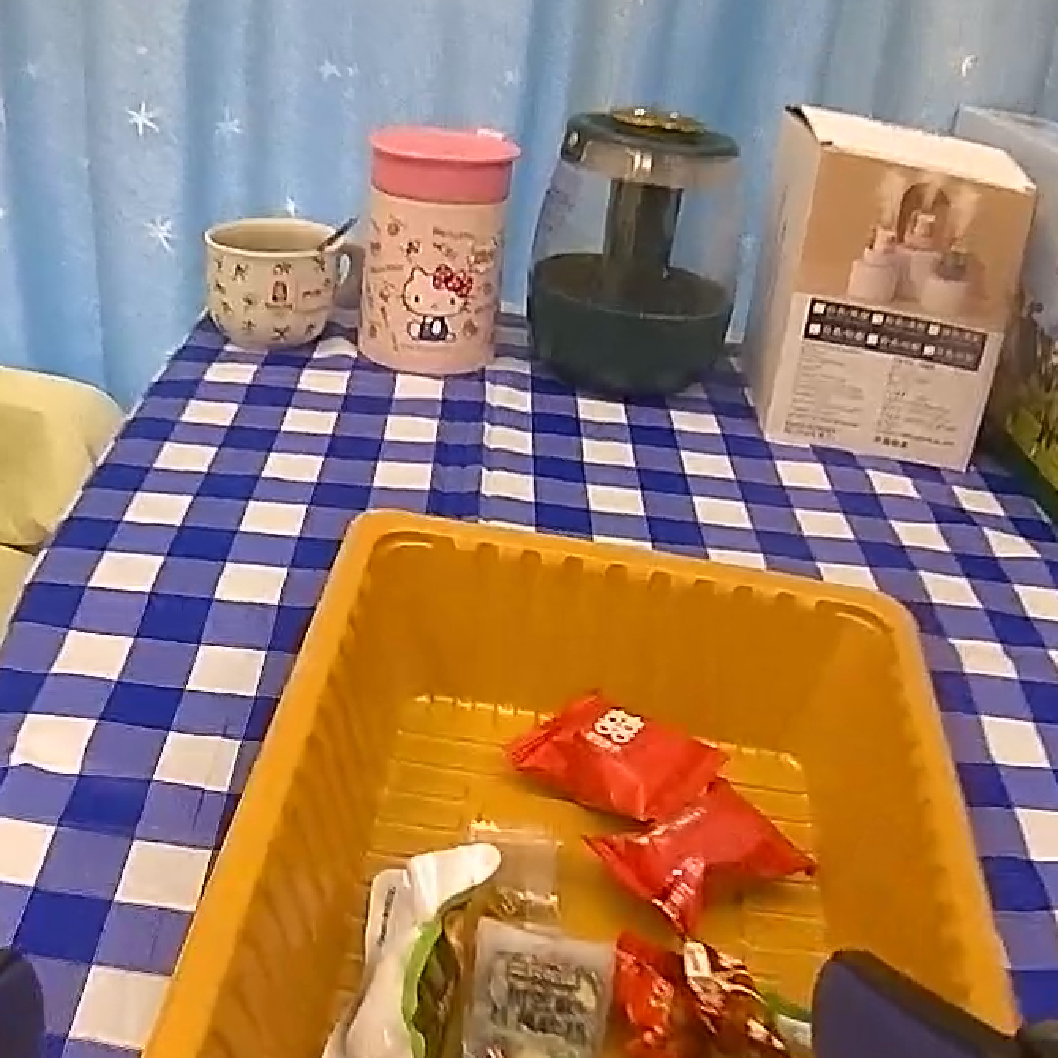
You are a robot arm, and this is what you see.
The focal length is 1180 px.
What's the depth of the white box at pixel column 896, row 234 in this frame?
=> Approximately 59.2 cm
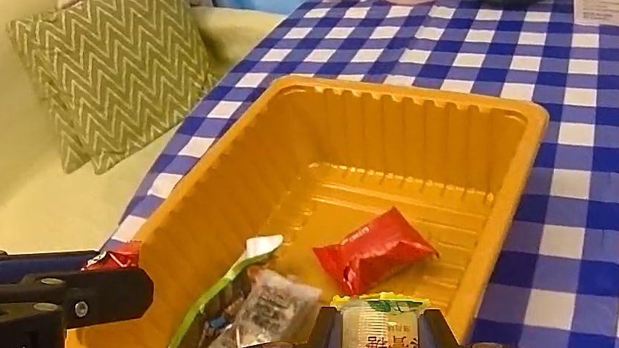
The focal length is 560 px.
What's the depth of the orange basket in this frame?
=> Approximately 45.2 cm
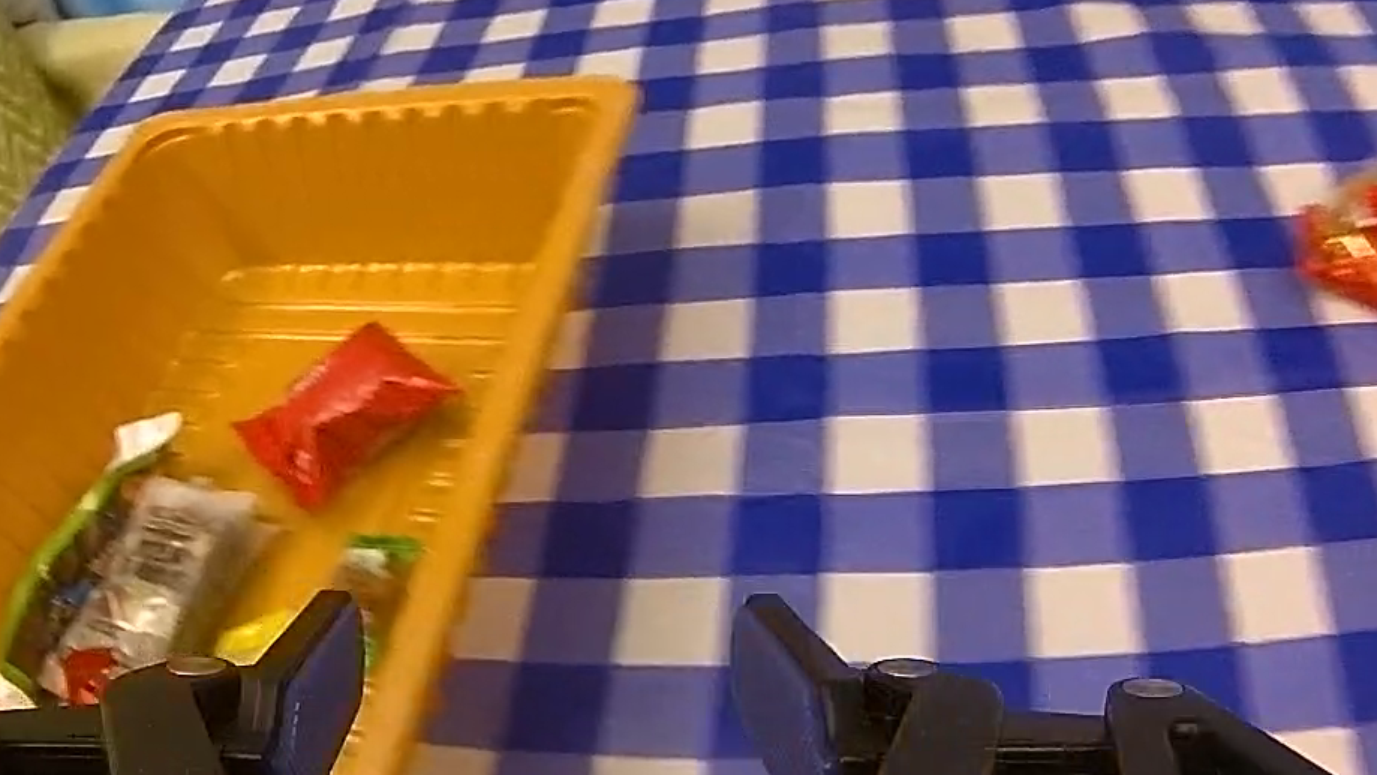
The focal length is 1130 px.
What's the depth of the dark red snack packet at pixel column 370, row 384 in this frame?
=> Approximately 35.7 cm
